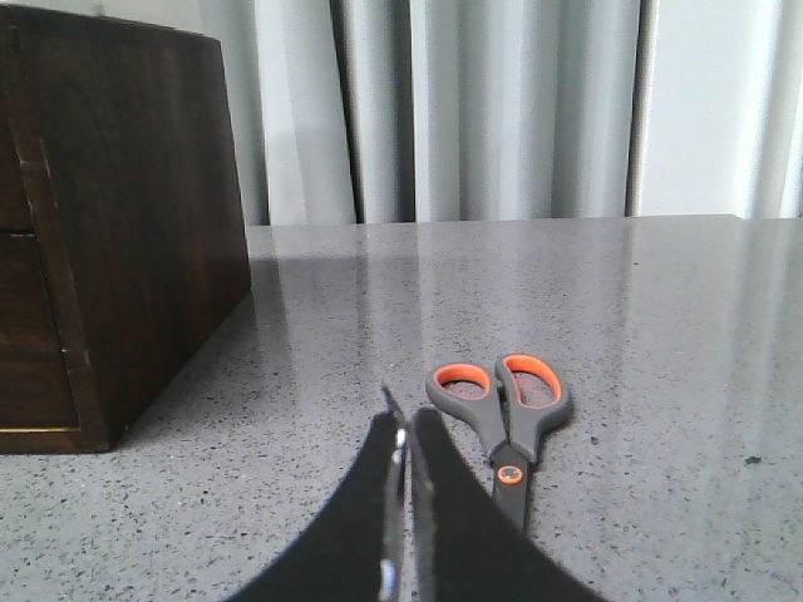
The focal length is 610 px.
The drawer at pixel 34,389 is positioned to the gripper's left.
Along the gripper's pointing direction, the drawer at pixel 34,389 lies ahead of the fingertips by 16.6 cm.
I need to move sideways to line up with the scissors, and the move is 5.4 cm right.
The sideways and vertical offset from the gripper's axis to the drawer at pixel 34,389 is 17.7 cm left and 8.0 cm down.
